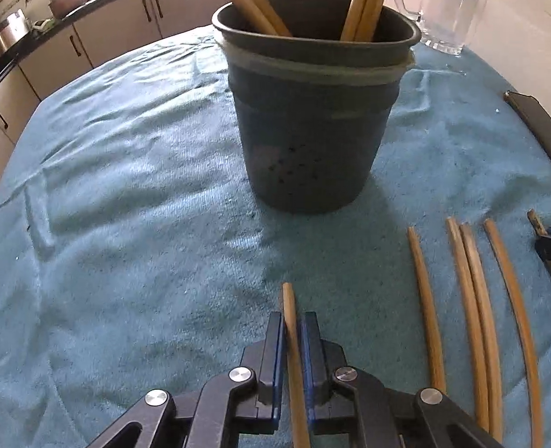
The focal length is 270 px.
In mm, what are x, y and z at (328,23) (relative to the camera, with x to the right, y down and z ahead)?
(24, -103, 109)

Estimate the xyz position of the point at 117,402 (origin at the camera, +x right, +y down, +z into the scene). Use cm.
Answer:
(-8.8, 9.2, 10.6)

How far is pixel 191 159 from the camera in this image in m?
0.18

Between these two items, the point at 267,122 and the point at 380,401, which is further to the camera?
the point at 267,122

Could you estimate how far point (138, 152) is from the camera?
0.626 feet

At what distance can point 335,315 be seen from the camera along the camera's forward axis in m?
0.13

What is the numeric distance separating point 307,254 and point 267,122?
72 mm

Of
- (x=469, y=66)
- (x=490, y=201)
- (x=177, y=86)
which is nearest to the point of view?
(x=490, y=201)

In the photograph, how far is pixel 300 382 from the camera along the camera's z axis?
0.354ft

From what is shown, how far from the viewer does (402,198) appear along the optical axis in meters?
0.16

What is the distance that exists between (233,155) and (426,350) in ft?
0.55

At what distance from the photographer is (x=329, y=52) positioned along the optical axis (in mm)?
70

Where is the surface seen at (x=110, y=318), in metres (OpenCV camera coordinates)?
(-0.096, 0.051, 0.129)

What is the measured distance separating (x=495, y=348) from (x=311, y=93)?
0.16 m

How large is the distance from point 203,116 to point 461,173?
205mm

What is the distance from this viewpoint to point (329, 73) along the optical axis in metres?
0.08

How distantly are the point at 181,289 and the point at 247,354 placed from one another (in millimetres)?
63

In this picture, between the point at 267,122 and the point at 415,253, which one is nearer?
the point at 267,122

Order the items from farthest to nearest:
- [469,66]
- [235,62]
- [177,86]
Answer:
[469,66]
[177,86]
[235,62]

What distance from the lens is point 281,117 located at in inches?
3.83

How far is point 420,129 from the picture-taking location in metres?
0.19

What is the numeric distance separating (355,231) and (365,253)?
0.01 m

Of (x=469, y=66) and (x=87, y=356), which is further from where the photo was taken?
(x=469, y=66)
